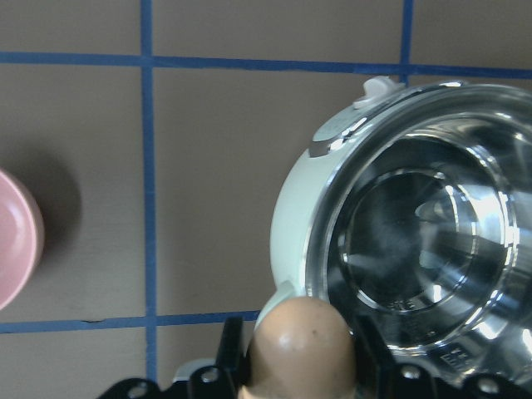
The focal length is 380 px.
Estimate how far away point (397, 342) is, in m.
0.34
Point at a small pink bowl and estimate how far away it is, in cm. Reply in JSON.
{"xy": [21, 218], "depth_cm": 33.3}
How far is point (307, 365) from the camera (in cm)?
13.2
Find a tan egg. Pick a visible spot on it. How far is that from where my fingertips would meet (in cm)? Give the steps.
Where the fingertips would meet: pixel (297, 338), depth ≈ 16.0 cm
Tan egg: pixel (302, 345), depth ≈ 13.5 cm
Ahead = object depth - fingertip depth = 13.5 - 16.0 = -2.5 cm
Right of the fingertips ≈ 0.0 cm
Down from the fingertips ≈ -0.7 cm
Total distance = √(ahead² + right² + down²) = √((-2.5)² + 0.0² + (-0.7)²) = 2.6 cm
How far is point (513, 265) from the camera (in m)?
0.34
